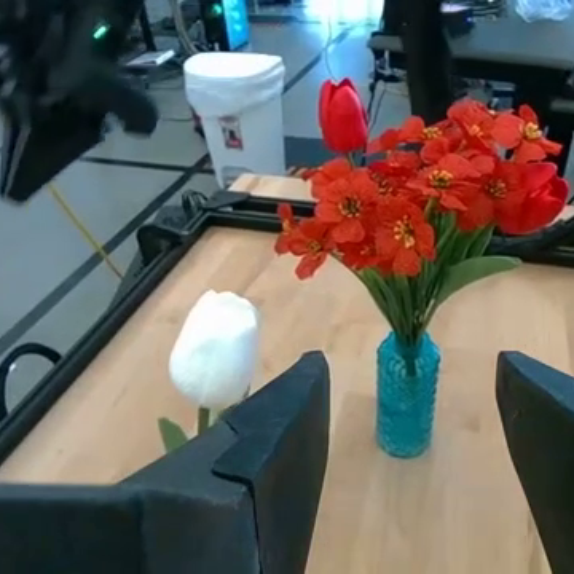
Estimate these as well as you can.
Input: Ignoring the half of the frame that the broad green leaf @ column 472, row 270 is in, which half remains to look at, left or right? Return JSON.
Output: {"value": "left"}
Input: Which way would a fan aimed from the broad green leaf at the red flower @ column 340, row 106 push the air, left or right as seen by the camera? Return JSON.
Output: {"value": "left"}
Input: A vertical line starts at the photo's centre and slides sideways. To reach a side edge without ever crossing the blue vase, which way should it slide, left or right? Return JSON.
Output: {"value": "left"}
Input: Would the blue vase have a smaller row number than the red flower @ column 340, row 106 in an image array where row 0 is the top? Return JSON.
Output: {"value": "no"}
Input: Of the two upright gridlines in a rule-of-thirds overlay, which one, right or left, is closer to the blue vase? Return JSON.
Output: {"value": "right"}
